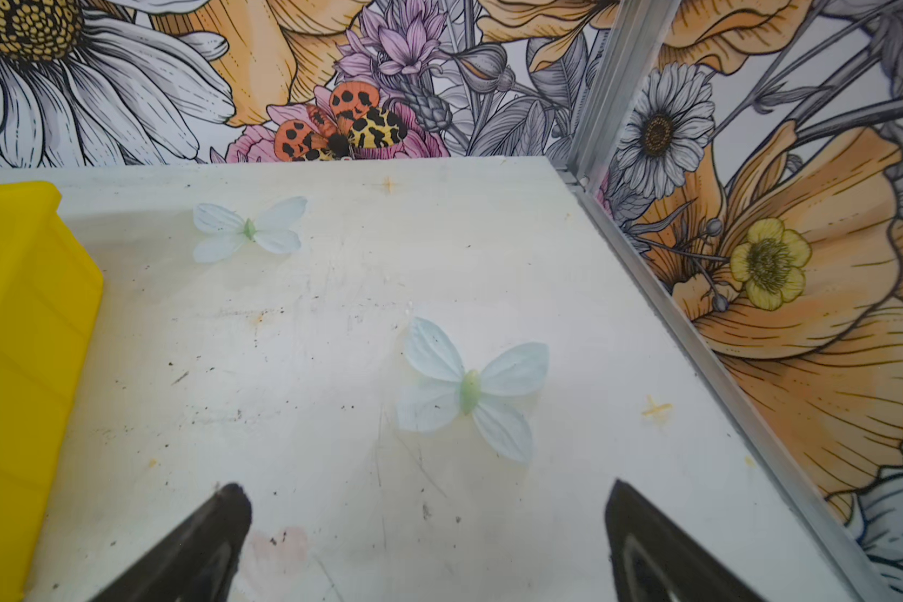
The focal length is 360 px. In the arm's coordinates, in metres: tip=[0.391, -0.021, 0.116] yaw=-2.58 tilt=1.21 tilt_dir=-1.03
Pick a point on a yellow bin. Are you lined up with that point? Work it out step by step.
Yellow bin: at (8, 279)
Where the gripper would land if lowered straight down: (412, 571)
Offset right in the picture ≈ -0.207 m
Offset up in the picture ≈ 0.104 m
Picture right, in the arm's axes = (cos(yaw), sin(yaw)) = (cos(-2.58), sin(-2.58)) = (-0.846, -0.533)
Picture up, in the arm's axes = (-sin(yaw), cos(yaw)) = (0.533, -0.846)
Move = offset right × picture right + offset up × picture up = -0.207 × (-0.846, -0.533) + 0.104 × (0.533, -0.846) = (0.231, 0.022) m
Target = tip + move = (0.391, -0.021) + (0.231, 0.022) = (0.622, 0.001) m
Distance to move = √(0.231² + 0.022²) = 0.232 m
Lined up (within 0.02 m)? 0.232 ≥ 0.02, so no
